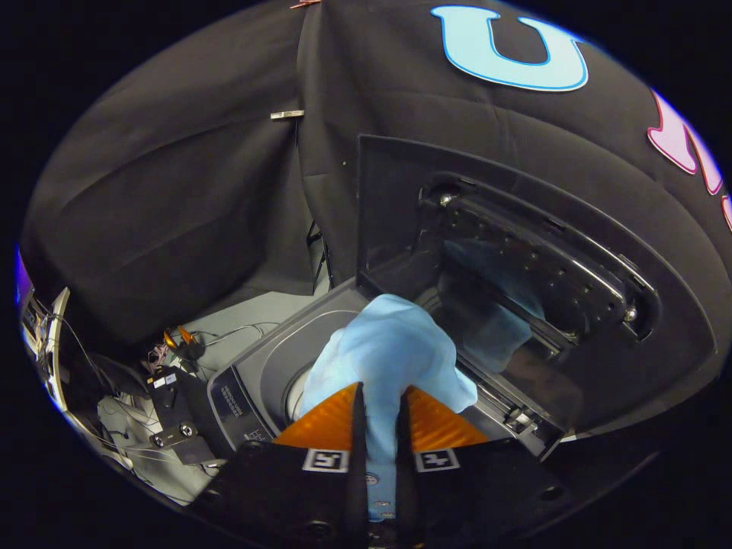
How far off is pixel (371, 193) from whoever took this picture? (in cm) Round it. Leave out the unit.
22
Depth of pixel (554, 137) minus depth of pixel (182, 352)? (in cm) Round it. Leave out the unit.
-61
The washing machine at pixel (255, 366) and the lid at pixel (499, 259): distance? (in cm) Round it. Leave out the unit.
28
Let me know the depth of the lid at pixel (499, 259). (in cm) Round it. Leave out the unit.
14
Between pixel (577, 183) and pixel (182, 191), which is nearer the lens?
pixel (577, 183)
